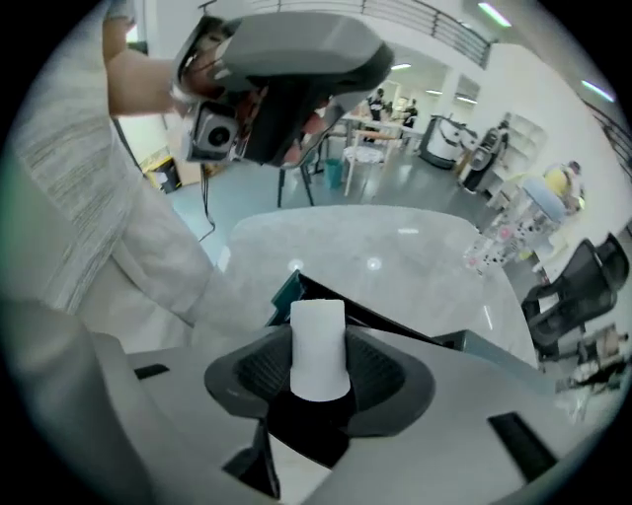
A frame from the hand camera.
the surface at (448, 302) / the surface at (421, 132) distance ... 4.3 metres.
the surface at (252, 353) vs the surface at (207, 332) closest ... The surface at (252, 353).
depth excess of the surface at (394, 190) over the surface at (448, 302) ... 1.5 metres.
